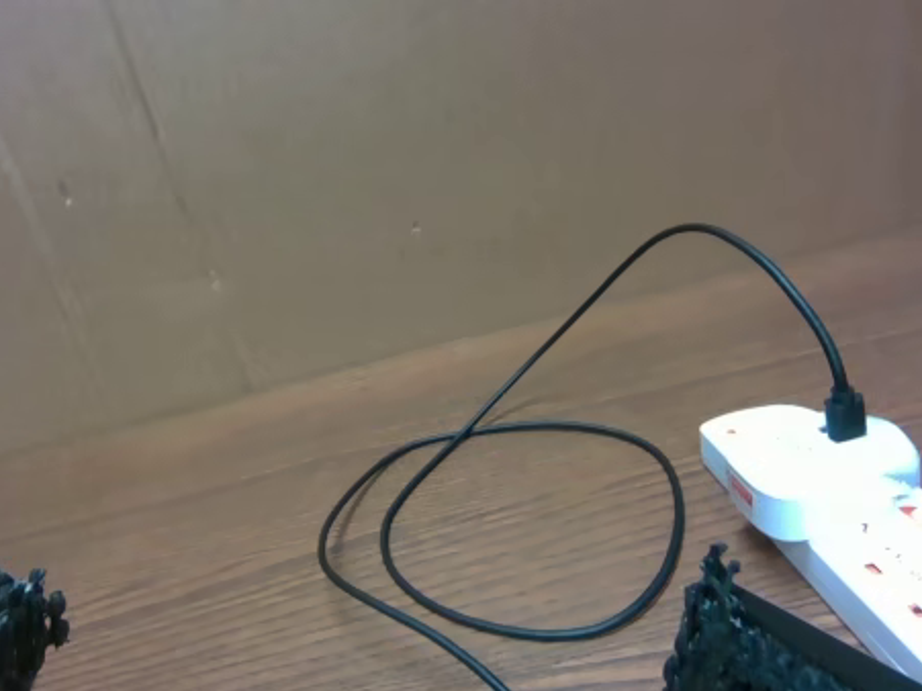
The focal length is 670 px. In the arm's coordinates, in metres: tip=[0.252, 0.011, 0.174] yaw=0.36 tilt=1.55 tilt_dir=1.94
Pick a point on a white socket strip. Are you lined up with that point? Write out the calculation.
White socket strip: at (918, 581)
Going straight down, the gripper lands: below the image
Error right in the image: about 0.173 m
Error up in the image: about 0.121 m
Image right, in the arm's axes = (cos(yaw), sin(yaw)) = (cos(0.36), sin(0.36)) = (0.936, 0.352)
Image up, in the arm's axes = (-sin(yaw), cos(yaw)) = (-0.352, 0.936)
Move = error right * image right + error up * image up = 0.173 * (0.936, 0.352) + 0.121 * (-0.352, 0.936) = (0.119, 0.174) m
New position = tip + move = (0.252, 0.011) + (0.119, 0.174) = (0.371, 0.185) m
Length of the move = sqrt(0.119^2 + 0.174^2) = 0.211 m
Lined up (within 0.02 m)? 0.211 >= 0.02, so no
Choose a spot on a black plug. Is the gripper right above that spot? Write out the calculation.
Black plug: at (847, 409)
Going straight down, the gripper lands: below the image
Error right in the image: about 0.196 m
Error up in the image: about 0.204 m
Image right, in the arm's axes = (cos(yaw), sin(yaw)) = (cos(0.36), sin(0.36)) = (0.936, 0.352)
Image up, in the arm's axes = (-sin(yaw), cos(yaw)) = (-0.352, 0.936)
Move = error right * image right + error up * image up = 0.196 * (0.936, 0.352) + 0.204 * (-0.352, 0.936) = (0.112, 0.260) m
New position = tip + move = (0.252, 0.011) + (0.112, 0.260) = (0.364, 0.271) m
Length of the move = sqrt(0.112^2 + 0.260^2) = 0.283 m
Lined up (within 0.02 m)? 0.283 >= 0.02, so no
